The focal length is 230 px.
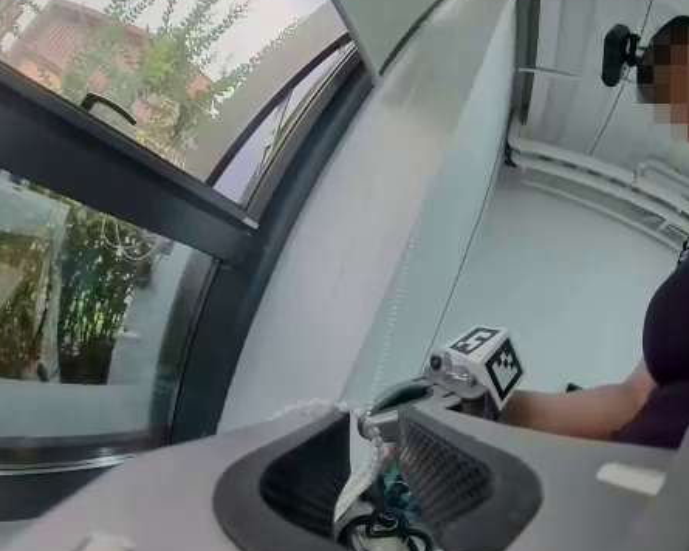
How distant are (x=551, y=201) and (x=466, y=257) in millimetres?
1387

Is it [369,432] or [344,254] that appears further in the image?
[344,254]

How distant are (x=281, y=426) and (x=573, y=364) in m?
2.091

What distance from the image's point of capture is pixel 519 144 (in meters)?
1.332

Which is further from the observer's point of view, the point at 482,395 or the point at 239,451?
the point at 482,395

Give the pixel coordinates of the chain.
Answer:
[372, 465]

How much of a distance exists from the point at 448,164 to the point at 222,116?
493 mm

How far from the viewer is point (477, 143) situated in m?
0.564

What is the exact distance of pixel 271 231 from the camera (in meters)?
0.426

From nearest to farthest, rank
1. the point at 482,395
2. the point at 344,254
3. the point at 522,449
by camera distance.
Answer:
1. the point at 522,449
2. the point at 482,395
3. the point at 344,254

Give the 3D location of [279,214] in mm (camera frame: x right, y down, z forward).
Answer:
(-121, -113, 428)

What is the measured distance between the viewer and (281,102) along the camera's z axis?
1.634ft

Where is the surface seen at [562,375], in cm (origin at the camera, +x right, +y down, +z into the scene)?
(158.1, 71.7, 117.8)

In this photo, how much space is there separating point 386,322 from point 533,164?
2015 millimetres

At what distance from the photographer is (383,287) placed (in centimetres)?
33.2

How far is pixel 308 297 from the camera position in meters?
0.392

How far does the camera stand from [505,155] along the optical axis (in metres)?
1.674

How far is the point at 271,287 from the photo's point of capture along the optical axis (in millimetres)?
440
